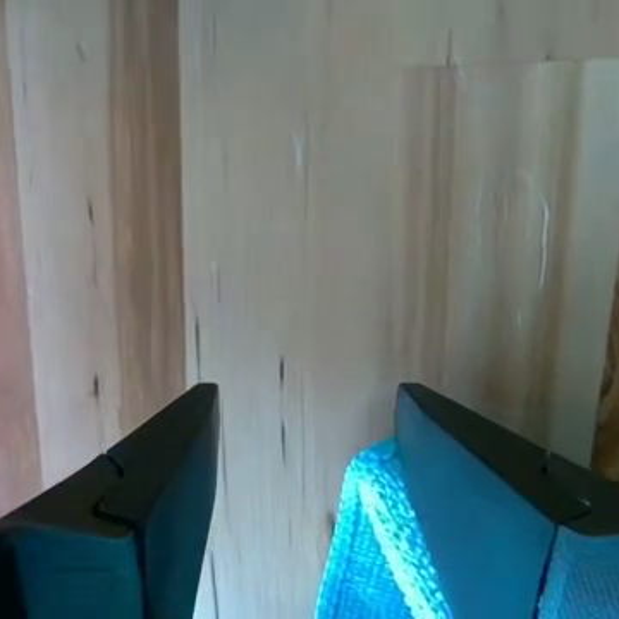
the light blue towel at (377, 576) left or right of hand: Right
